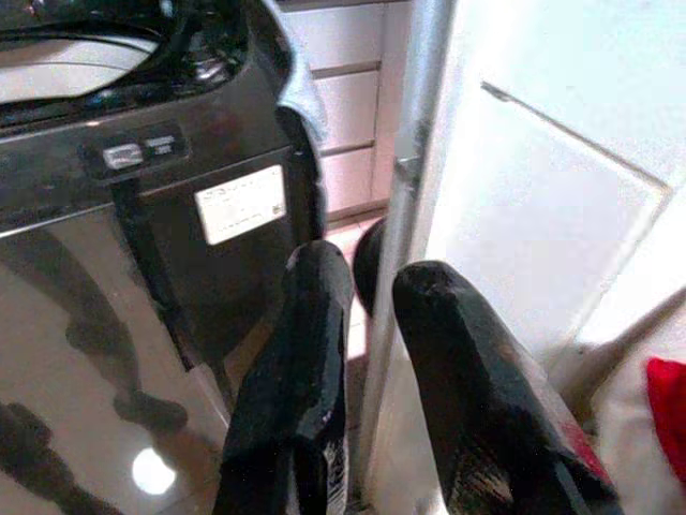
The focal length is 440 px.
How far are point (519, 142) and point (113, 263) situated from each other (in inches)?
10.37

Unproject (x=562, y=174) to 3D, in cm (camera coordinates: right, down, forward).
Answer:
(10.5, -3.8, 20.6)

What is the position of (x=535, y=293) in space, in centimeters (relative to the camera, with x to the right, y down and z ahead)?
(10.9, 2.3, 24.4)

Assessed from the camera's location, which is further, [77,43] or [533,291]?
[77,43]

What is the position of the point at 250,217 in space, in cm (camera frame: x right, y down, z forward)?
(-7.0, -2.7, 32.6)

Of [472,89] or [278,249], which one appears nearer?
[472,89]

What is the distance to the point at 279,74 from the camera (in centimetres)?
28.9

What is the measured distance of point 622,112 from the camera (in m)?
0.172

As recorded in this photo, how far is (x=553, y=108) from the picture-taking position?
20.0 centimetres

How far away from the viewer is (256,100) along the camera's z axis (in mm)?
282

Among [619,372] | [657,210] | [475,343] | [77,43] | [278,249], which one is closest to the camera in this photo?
[475,343]

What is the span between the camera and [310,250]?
101 mm

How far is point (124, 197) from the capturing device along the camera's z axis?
0.266 m

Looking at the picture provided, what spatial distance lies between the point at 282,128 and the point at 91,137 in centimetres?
11.7

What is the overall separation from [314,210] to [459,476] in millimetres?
307

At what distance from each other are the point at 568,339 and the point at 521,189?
0.085m

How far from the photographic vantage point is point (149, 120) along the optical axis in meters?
0.250

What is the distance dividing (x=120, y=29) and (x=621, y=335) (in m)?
0.603

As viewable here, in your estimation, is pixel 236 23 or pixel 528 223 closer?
pixel 528 223

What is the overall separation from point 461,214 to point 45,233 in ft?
0.846

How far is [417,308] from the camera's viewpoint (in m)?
0.086

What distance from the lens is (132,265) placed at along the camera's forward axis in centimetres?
29.8

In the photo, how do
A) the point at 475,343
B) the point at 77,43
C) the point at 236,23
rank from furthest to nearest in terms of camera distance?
the point at 77,43
the point at 236,23
the point at 475,343
